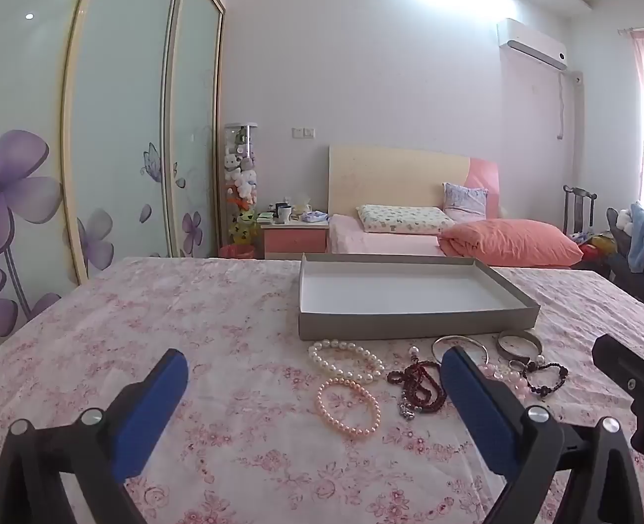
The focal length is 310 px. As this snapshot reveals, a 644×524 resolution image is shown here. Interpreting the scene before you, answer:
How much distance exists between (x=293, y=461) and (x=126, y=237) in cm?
128.5

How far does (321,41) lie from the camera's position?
78.58 inches

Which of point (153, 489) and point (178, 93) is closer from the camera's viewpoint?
point (153, 489)

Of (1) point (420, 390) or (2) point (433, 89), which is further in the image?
(2) point (433, 89)

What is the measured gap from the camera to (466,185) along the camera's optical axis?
7.586 feet

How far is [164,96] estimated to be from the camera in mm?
1298

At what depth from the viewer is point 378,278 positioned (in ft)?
1.673

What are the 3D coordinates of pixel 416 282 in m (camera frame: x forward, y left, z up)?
(0.496, -0.159, -0.034)

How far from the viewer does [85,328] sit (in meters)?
0.309

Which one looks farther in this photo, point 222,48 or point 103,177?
point 222,48

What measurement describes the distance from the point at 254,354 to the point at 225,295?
0.156 meters

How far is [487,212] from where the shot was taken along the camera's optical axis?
7.686 ft

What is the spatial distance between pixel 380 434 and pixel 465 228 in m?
1.450

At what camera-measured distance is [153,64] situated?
1121 millimetres

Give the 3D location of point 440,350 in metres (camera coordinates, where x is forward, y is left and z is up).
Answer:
(0.318, -0.135, -0.100)

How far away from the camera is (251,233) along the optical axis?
2235mm

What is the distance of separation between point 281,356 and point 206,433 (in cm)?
12.2
